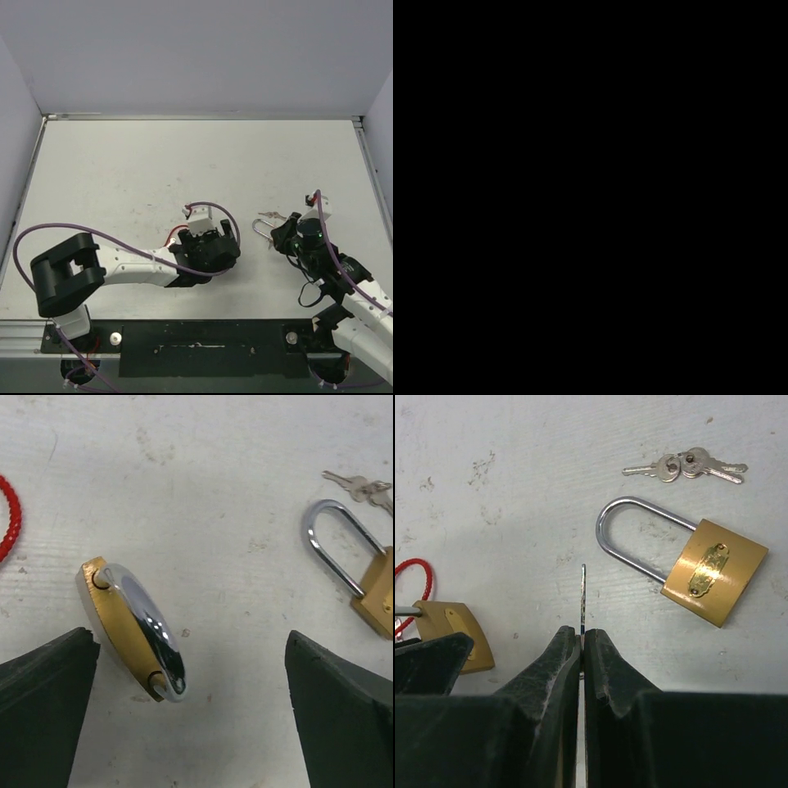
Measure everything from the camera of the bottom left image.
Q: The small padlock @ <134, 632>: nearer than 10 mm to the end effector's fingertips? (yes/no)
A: no
